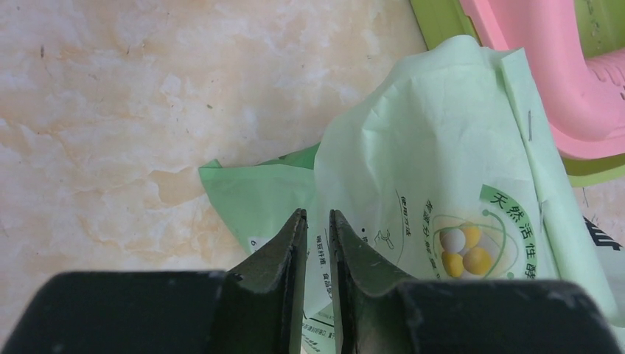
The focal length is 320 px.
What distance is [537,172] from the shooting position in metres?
0.105

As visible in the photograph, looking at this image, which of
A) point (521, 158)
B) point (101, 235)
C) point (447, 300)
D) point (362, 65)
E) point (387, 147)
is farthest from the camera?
point (362, 65)

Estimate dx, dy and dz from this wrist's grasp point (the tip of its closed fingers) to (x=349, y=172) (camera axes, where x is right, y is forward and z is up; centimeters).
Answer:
(1.5, 0.0, 2.1)

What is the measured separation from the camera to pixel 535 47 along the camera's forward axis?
0.673 ft

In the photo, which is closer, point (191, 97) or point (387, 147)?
point (387, 147)

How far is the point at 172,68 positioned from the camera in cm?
25.1

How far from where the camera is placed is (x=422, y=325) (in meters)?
0.031

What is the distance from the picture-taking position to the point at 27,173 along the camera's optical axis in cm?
22.2

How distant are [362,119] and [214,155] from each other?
0.157 metres

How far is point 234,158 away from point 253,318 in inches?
8.69

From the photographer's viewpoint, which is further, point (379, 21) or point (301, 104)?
point (379, 21)

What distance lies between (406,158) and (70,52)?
0.259 meters

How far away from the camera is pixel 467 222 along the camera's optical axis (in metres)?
0.105

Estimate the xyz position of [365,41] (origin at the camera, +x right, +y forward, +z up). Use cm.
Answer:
(4.4, 29.3, 12.5)

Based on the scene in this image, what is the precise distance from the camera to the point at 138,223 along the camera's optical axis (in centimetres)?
23.7

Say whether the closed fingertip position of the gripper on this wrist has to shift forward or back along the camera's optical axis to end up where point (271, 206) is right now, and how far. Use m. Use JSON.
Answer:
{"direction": "forward", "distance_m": 0.064}

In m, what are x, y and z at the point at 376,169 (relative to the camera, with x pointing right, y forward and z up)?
(0.025, 0.136, 0.003)

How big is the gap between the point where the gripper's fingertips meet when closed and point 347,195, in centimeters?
1.8

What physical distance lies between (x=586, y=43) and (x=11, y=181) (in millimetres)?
558

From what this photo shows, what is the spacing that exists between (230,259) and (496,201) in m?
0.203

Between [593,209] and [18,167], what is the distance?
53.0 centimetres

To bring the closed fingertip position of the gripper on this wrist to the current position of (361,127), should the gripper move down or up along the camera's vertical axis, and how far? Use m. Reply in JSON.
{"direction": "up", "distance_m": 0.040}

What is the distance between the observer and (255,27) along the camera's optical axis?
269mm

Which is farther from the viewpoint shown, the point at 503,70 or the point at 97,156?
the point at 97,156

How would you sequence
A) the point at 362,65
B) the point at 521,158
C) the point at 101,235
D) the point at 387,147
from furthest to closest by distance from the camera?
the point at 362,65, the point at 101,235, the point at 387,147, the point at 521,158

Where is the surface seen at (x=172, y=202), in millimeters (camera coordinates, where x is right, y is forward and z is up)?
(-112, 243, -20)

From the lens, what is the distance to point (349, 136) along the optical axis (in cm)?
14.5
